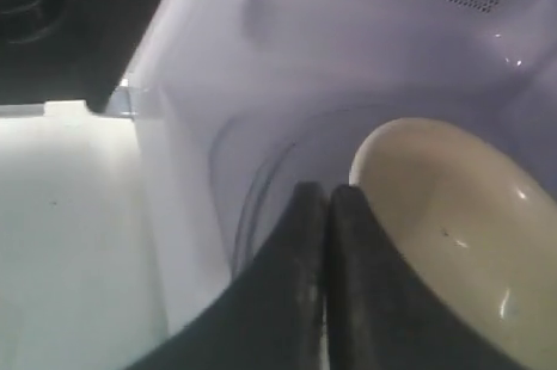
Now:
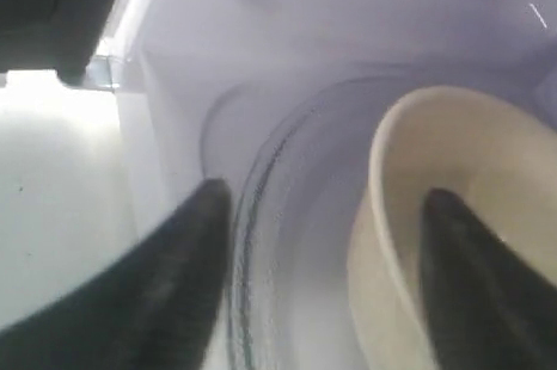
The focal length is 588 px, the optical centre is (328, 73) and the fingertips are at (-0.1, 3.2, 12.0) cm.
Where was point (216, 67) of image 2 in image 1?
[222, 97]
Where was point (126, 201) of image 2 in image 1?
[143, 211]
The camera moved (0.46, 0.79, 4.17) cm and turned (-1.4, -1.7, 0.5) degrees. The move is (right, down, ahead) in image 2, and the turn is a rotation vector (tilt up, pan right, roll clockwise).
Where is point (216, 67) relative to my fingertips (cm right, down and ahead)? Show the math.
Same point in image 1: (222, 97)
Lens distortion: small
With the camera's turn undone = (222, 97) rotated by (1.4, 1.7, -0.5) degrees = (240, 83)
Parallax in x = 240 - 216 = 24 px
Pixels from centre = 240 - 328 = -88 px
Depth = (focal length * move right - pixels from centre * move ahead) / parallax = (588 * 0.46 - (-88) * 4.17) / 24 = (270.48 - (-366.96)) / 24 = 637.44 / 24 = 26.6 cm
Right of the camera = (x - centre x) * depth / focal length = (216 - 328) * 26.6 / 588 = -5.1 cm
Down from the camera = (y - centre y) * depth / focal length = (67 - 73) * 26.6 / 588 = -0.3 cm
From the fingertips = (right, down, depth) - fingertips = (-5.1, -0.3, 26.6) - (-0.1, 3.2, 12.0) = (-5.0, -3.5, 14.6) cm
Is that point where the fingertips would close? no
